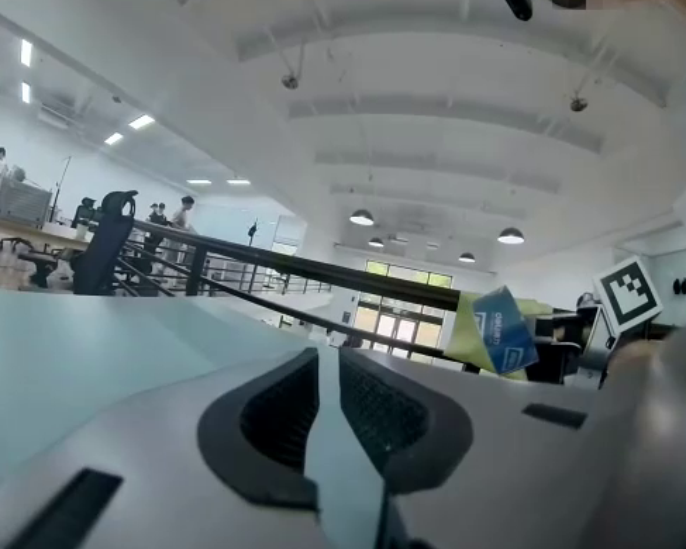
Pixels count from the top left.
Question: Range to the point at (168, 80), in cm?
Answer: 124.6

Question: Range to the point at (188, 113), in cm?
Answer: 164.0

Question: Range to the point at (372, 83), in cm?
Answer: 241.4

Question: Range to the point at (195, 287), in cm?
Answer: 105.0

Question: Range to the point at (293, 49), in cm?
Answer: 177.6

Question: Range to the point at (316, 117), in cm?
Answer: 320.4

